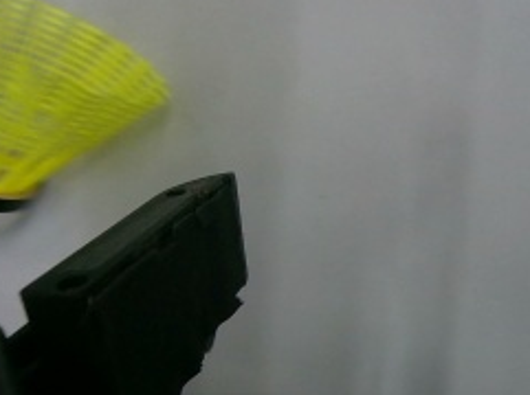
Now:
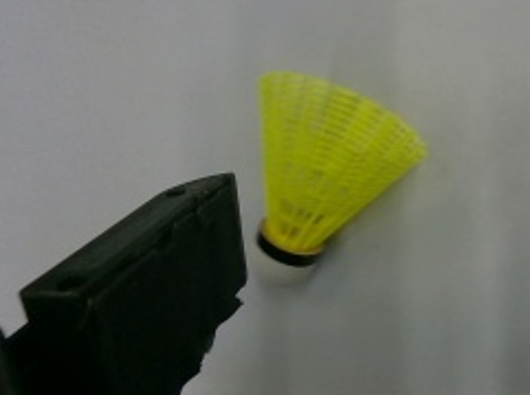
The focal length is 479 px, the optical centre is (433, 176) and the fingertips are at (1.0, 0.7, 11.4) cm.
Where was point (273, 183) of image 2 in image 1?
out of view
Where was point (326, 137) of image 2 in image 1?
[59, 73]
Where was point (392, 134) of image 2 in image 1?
[142, 83]
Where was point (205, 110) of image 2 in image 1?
out of view
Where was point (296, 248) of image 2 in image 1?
out of view
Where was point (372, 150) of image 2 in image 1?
[116, 95]
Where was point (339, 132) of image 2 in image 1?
[78, 71]
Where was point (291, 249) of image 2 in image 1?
out of view
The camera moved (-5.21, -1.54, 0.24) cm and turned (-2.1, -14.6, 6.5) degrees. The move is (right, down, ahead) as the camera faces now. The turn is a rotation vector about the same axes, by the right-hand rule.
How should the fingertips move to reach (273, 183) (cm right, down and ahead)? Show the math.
In image 1: out of view, so can't triangulate
Depth ~ 18.5 cm
Right of the camera = (x - centre x) * depth / focal length = (273 - 433) * 18.5 / 479 = -6.2 cm
Down from the camera = (y - centre y) * depth / focal length = (183 - 176) * 18.5 / 479 = 0.3 cm
From the fingertips = (right, down, depth) - fingertips = (-6.2, 0.3, 18.5) - (1.0, 0.7, 11.4) = (-7.2, -0.4, 7.1) cm
Between the fingers? no
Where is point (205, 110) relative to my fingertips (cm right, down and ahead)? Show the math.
In image 1: out of view, so can't triangulate
Depth ~ 21.3 cm
Right of the camera = (x - centre x) * depth / focal length = (205 - 433) * 21.3 / 479 = -10.1 cm
Down from the camera = (y - centre y) * depth / focal length = (110 - 176) * 21.3 / 479 = -2.9 cm
From the fingertips = (right, down, depth) - fingertips = (-10.1, -2.9, 21.3) - (1.0, 0.7, 11.4) = (-11.1, -3.6, 9.9) cm
Between the fingers? no
